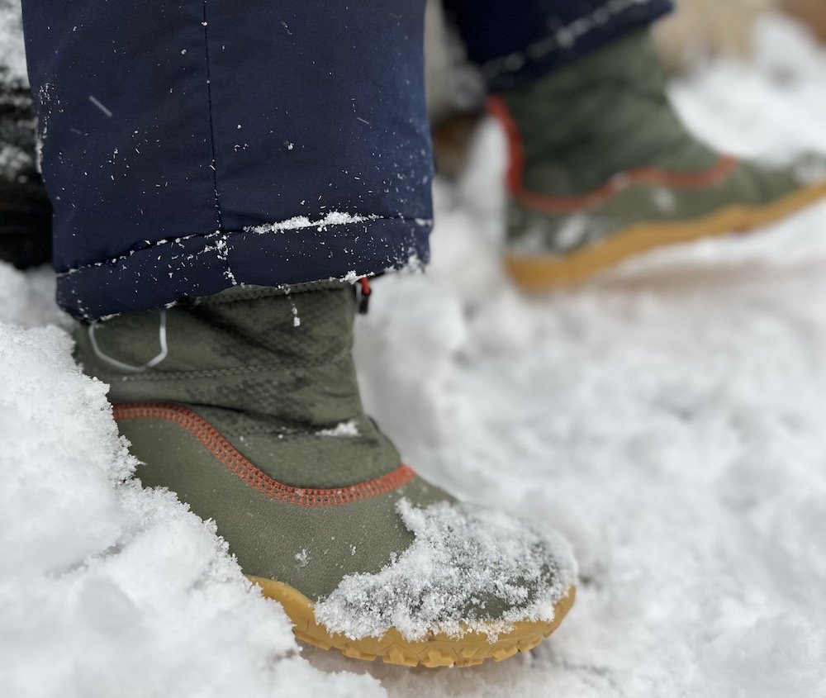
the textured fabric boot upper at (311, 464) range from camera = 46.3 cm.
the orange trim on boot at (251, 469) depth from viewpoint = 45.5 cm.
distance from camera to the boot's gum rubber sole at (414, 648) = 43.5 cm.
